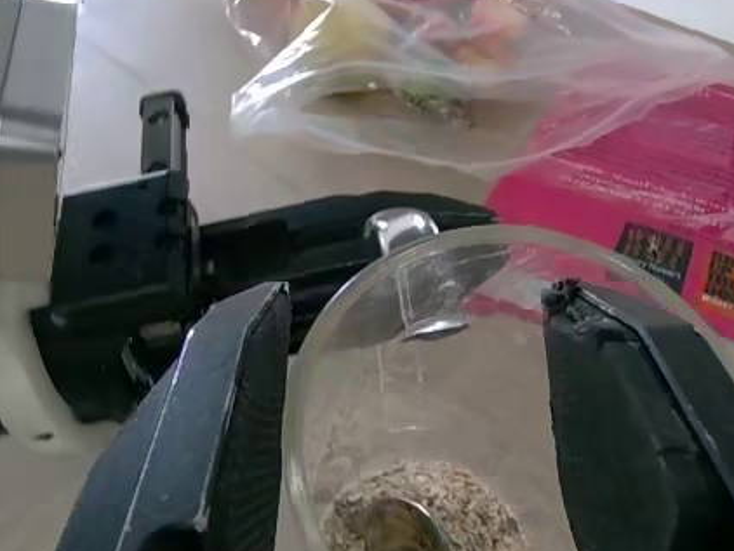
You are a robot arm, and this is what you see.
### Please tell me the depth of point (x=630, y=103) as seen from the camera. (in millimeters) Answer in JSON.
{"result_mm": 346}

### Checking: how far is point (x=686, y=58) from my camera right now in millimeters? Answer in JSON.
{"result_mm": 371}

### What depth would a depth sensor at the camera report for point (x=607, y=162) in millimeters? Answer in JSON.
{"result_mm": 385}

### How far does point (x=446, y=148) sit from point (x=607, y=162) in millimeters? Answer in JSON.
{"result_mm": 101}

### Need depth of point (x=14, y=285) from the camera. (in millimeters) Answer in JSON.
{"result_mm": 135}

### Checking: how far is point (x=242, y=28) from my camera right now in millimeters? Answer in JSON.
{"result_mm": 446}

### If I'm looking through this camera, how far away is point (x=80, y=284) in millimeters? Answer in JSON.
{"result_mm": 148}

